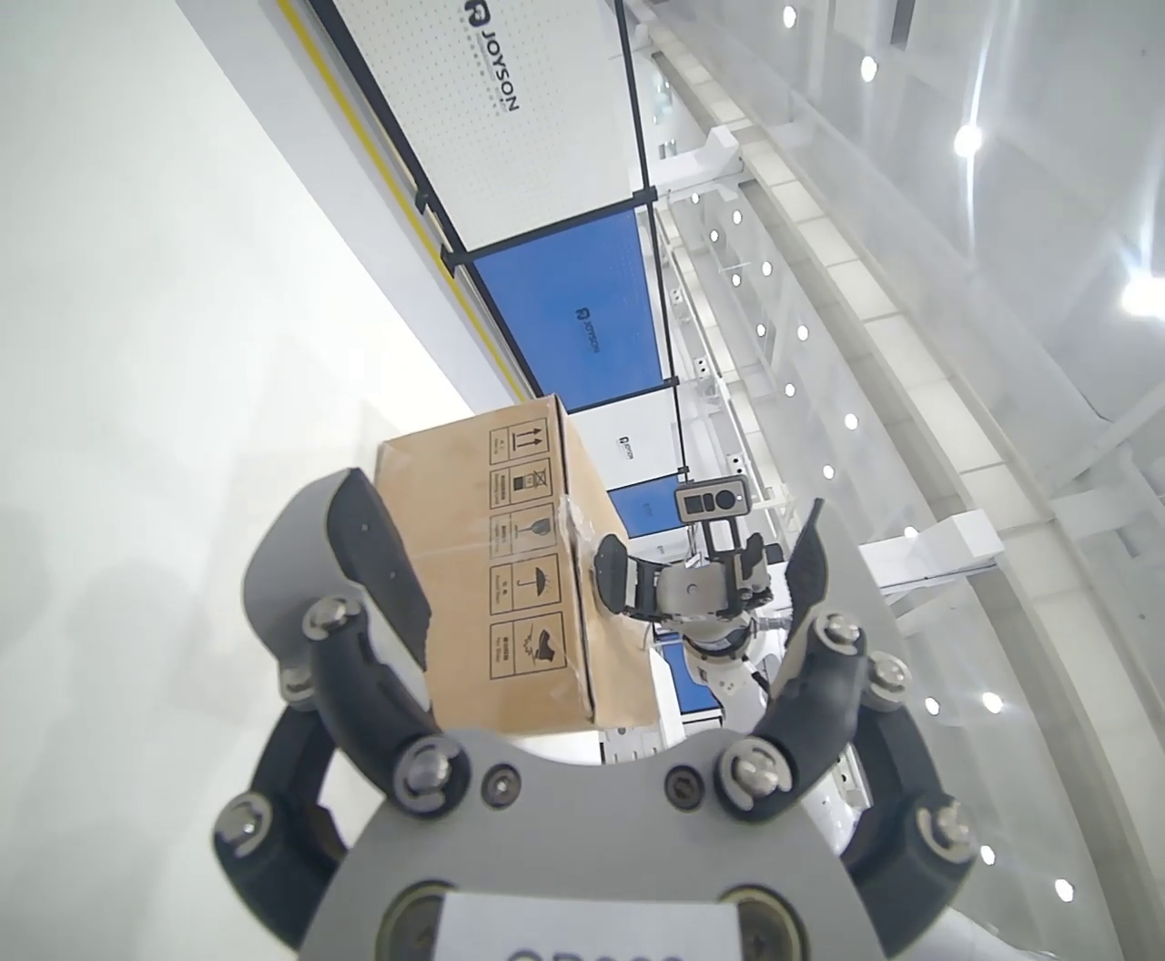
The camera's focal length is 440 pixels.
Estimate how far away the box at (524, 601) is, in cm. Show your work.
Actual span ≈ 23.1 cm
Endpoints: (477, 416), (558, 732)
Span in pixels = √((558 - 477)² + (732 - 416)²) = 326 px
Depth = focal length · actual span / span in pixels = 440 · 23.1 / 326 = 31.2 cm
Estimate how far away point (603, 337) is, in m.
2.97
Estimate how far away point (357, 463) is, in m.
0.34
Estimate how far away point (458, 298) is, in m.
2.38
